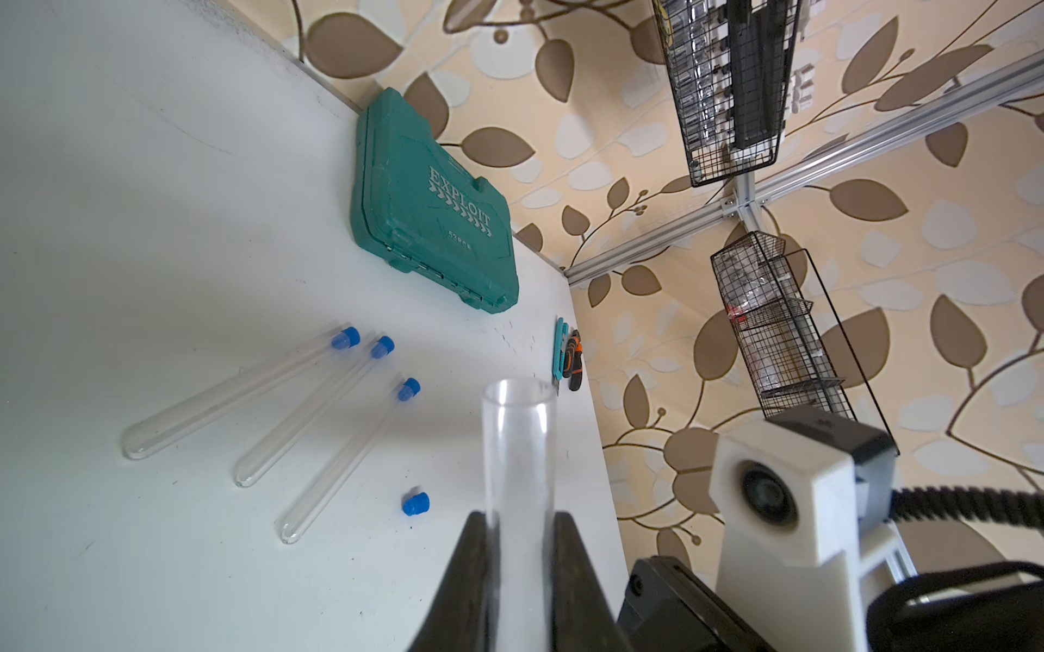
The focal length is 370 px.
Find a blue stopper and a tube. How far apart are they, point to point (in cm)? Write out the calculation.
Blue stopper: pixel (346, 338), depth ≈ 31.9 cm
Tube: pixel (523, 619), depth ≈ 7.3 cm
Offset in the image plane ≈ 16.0 cm
Depth offset = 31.9 - 7.3 = 24.6 cm
Straight-line distance = √(offset in the image plane² + depth offset²) = √(16.0² + 24.6²) = 29.3 cm
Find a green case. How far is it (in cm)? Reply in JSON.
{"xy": [429, 215], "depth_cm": 40.3}
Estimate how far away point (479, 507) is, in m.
0.412
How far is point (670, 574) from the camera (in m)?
0.155
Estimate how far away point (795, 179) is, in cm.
72.4
